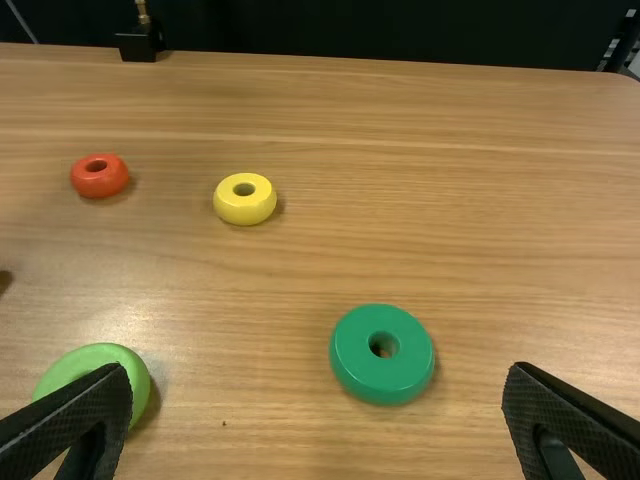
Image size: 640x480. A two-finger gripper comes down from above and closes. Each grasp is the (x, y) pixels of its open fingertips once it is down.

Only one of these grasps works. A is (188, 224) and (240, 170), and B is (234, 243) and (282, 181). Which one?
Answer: B

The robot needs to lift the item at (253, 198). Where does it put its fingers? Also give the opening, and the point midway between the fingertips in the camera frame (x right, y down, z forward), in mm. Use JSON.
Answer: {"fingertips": [[202, 209], [289, 201]], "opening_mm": 69, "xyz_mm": [-53, -29, 310]}

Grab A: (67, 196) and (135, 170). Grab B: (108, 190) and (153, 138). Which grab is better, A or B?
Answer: A

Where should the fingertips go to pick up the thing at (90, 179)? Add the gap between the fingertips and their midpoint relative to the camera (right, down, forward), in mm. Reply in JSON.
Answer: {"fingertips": [[60, 194], [141, 170]], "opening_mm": 65, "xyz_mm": [-178, -50, 325]}

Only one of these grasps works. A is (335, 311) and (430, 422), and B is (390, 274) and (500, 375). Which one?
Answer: A

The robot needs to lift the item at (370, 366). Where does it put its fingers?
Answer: [[314, 336], [448, 386]]

